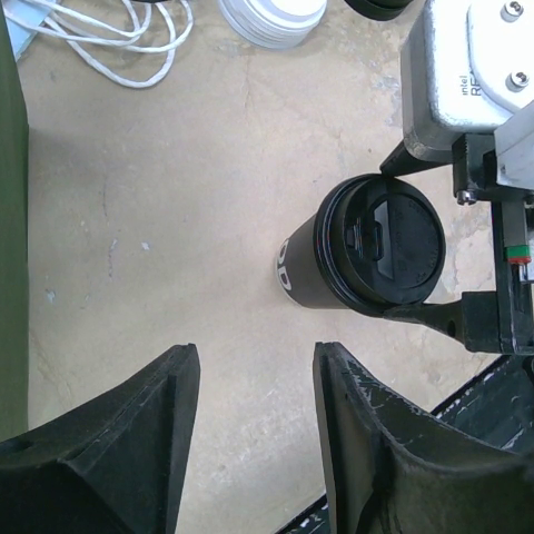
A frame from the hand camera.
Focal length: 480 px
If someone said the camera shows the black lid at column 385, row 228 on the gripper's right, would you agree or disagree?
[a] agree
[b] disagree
[a] agree
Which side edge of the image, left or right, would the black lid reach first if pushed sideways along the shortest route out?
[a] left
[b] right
[b] right
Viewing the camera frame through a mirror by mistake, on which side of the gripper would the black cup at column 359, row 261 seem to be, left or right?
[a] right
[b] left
[b] left
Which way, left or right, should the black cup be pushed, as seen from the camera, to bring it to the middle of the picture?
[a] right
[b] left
[b] left
